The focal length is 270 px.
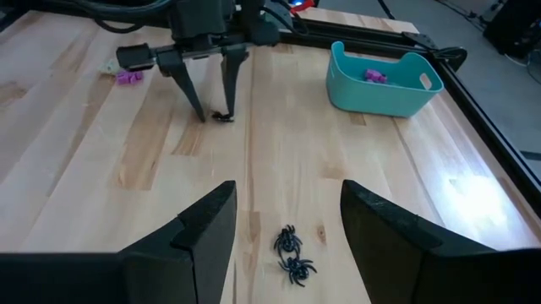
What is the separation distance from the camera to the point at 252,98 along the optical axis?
388 mm

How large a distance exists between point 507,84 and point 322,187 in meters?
2.90

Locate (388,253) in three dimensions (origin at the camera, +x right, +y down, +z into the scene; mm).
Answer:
(32, 28, 74)

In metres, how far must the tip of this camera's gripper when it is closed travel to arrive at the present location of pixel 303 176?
0.21

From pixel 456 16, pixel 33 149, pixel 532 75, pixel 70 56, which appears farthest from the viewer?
pixel 456 16

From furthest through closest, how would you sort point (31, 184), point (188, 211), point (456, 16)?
1. point (456, 16)
2. point (31, 184)
3. point (188, 211)

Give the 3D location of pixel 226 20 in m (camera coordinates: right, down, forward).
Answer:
(-0.043, -0.134, 0.282)

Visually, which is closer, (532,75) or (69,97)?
(69,97)

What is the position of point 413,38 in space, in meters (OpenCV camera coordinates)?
(0.296, -0.227, 0.553)

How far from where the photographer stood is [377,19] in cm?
64.9

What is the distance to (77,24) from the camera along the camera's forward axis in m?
0.45

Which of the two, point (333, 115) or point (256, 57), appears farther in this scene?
point (256, 57)

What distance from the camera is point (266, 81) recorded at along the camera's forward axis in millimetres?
420

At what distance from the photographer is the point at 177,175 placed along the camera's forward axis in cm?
28.8

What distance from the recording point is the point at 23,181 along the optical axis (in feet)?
0.84

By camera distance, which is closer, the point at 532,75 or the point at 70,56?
the point at 70,56

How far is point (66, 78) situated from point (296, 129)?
309mm

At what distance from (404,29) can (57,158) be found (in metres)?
0.71

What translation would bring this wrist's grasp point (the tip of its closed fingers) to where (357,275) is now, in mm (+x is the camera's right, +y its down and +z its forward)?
(71, 95, 138)

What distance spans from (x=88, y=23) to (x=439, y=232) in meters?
0.56

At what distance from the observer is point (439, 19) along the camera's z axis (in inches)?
122.76

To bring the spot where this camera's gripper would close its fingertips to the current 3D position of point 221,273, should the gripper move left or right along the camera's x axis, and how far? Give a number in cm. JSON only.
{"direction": "left", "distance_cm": 2.5}

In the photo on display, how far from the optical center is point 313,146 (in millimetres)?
344

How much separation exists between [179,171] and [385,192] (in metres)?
0.23

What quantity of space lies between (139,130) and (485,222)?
16.18 inches

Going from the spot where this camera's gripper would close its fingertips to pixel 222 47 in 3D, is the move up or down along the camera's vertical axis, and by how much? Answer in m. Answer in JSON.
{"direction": "up", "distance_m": 0.136}

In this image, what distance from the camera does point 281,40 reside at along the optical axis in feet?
1.65
